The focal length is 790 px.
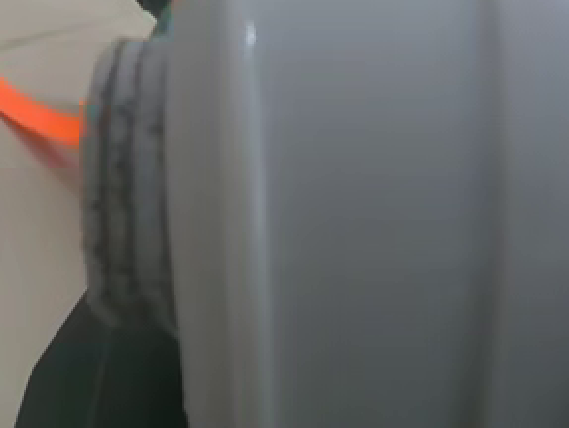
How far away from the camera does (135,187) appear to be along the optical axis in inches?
2.37

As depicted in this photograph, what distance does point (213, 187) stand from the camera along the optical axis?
0.188 ft

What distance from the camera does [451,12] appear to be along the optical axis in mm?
60

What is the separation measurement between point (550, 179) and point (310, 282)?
1.9 cm

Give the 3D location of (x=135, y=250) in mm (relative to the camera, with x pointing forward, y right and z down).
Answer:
(61, -12, 3)

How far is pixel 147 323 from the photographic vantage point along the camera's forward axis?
0.208 ft

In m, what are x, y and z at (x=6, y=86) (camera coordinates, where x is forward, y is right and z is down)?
(0.380, -0.139, -0.064)

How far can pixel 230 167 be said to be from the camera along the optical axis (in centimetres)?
5.6

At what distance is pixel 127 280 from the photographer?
0.201 feet

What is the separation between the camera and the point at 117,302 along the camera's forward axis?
6.2cm

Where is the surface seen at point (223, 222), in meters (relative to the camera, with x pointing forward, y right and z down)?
(0.057, -0.005, 0.001)

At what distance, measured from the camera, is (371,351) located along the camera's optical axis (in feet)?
0.20

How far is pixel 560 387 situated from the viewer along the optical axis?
6.4 centimetres
